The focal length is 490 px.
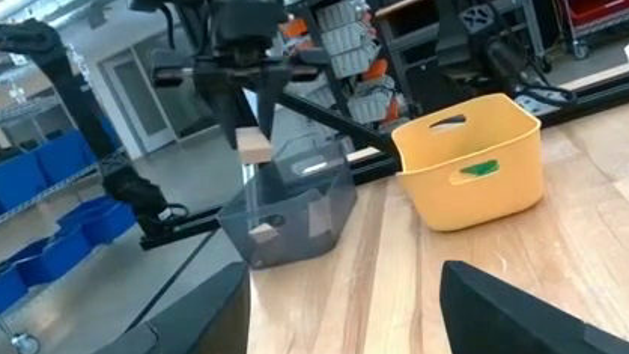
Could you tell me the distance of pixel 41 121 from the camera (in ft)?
10.80

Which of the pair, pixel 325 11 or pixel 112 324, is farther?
pixel 325 11

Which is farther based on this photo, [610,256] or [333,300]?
[333,300]

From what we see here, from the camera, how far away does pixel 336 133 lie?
2.352 ft

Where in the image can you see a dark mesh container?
[298,210]

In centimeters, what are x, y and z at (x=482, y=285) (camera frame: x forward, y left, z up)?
(9.0, -3.1, -2.0)

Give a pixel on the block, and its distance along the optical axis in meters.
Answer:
(252,146), 0.483 meters

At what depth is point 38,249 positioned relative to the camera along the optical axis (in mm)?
3200

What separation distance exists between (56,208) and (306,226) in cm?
342.9

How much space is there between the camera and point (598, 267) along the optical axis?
0.37 meters

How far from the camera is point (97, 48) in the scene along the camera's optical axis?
14.209ft

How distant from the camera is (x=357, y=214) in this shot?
25.44 inches

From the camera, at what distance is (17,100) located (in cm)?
321.6

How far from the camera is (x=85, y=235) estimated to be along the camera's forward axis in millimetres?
3394

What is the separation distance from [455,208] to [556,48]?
3971 mm

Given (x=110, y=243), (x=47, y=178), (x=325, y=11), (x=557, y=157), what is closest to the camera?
(x=557, y=157)

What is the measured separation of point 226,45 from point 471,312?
0.42 metres

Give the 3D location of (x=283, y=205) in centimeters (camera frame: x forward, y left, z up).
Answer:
(55.3, 3.6, -3.3)

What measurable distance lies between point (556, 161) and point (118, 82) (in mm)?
4467
